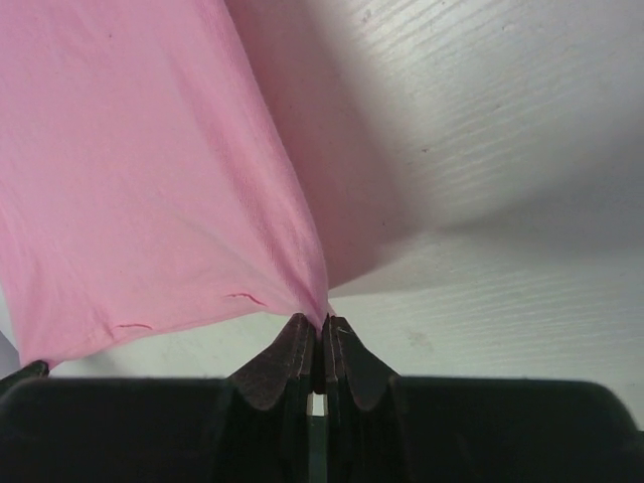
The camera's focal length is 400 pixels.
camera-nearest of the point at x=513, y=106 and the point at x=346, y=101 = the point at x=513, y=106
more distant: the point at x=323, y=333 or the point at x=349, y=170 = the point at x=349, y=170
depth of the point at x=486, y=82 = 0.128 meters
nearer the camera, the point at x=535, y=211 or the point at x=531, y=318 = the point at x=535, y=211
3D dist the point at x=349, y=170 to the point at x=323, y=333 = 0.082 meters
